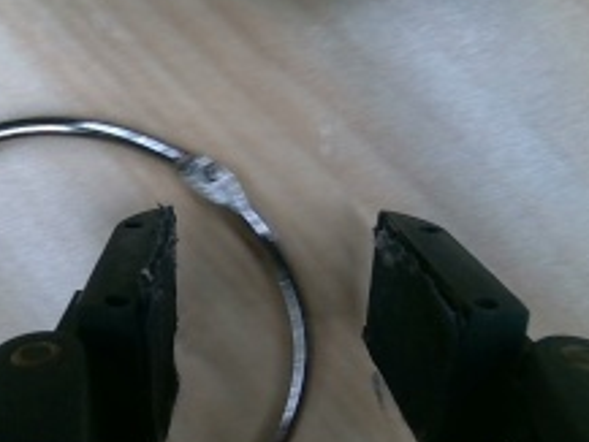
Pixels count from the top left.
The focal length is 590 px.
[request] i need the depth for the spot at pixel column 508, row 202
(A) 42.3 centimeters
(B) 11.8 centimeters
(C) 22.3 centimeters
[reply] B
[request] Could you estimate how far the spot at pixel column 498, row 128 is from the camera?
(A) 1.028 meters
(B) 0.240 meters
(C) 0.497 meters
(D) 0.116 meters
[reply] D
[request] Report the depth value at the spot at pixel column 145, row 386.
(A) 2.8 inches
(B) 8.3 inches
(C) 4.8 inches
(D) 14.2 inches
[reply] A
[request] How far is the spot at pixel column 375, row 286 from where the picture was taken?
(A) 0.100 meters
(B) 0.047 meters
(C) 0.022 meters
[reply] A
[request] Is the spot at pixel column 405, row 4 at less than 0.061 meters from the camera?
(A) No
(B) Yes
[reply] A
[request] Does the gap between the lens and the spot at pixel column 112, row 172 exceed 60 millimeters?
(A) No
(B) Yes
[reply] B
